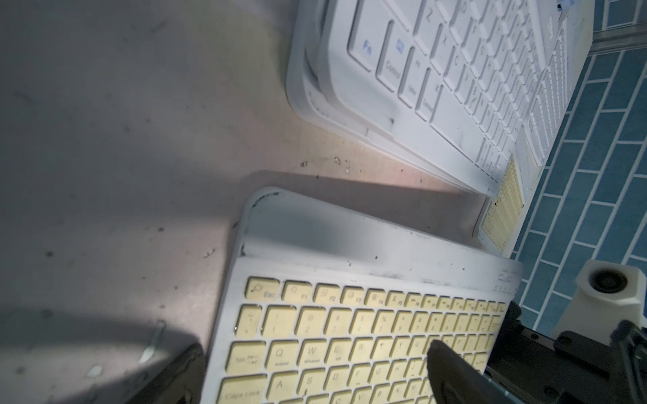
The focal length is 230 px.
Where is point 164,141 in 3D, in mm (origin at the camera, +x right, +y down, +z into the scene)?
(-46, -21, 68)

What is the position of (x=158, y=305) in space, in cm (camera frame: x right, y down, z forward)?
(-5.5, 3.0, 7.9)

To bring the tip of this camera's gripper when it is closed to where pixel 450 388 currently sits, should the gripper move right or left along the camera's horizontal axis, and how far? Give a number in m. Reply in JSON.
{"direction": "right", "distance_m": 0.047}

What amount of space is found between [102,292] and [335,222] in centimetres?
8.5

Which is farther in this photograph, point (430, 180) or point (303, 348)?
point (430, 180)

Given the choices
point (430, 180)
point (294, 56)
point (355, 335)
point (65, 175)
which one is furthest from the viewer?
point (430, 180)

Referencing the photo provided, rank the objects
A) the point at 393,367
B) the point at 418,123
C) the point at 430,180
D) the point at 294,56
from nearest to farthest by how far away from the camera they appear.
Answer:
1. the point at 294,56
2. the point at 418,123
3. the point at 393,367
4. the point at 430,180

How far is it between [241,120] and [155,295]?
2.52 inches

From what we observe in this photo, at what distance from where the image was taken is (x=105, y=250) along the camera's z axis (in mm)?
66

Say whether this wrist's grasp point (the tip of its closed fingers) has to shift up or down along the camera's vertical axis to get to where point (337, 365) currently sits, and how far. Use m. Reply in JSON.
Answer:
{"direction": "down", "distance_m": 0.029}

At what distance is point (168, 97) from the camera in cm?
6.6

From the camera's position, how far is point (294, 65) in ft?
0.270

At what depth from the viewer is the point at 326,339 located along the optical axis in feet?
0.389

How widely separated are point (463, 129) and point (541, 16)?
11.2 centimetres

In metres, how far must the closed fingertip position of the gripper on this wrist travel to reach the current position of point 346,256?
0.039

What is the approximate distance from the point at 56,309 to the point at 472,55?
194 mm

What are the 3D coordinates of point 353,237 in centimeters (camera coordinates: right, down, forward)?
(1.8, 1.1, 11.3)

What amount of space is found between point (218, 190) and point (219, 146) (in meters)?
0.014

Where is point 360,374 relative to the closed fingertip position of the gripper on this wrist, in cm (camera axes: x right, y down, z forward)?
(2.7, 4.1, 4.4)

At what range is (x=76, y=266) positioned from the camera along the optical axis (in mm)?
63

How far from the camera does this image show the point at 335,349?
0.406ft

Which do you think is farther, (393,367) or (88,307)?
(393,367)

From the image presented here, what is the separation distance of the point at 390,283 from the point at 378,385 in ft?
0.232

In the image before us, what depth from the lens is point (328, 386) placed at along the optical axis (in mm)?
128

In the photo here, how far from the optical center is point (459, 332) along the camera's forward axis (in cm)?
18.3

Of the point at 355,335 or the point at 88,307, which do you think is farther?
the point at 355,335

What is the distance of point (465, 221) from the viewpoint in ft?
0.869
